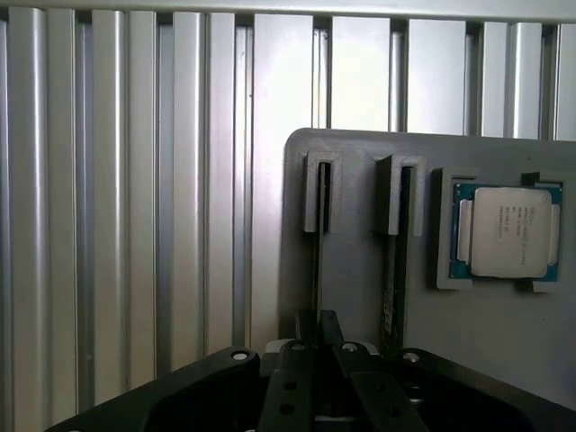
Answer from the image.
Query: What's the range from the camera to the silver-lidded processor chip @ (503, 233)?
Result: 16.2 cm.
Query: Camera-to-point (490, 188) range?
Result: 16.2 cm.
Query: What's the straight distance from the silver-lidded processor chip @ (503, 233) over to the grey plastic holder @ (359, 270)?
Result: 6.8 cm.
Query: Measured from the camera, is point (376, 66) farther than the ram @ (320, 233)? (Y/N)
Result: Y.
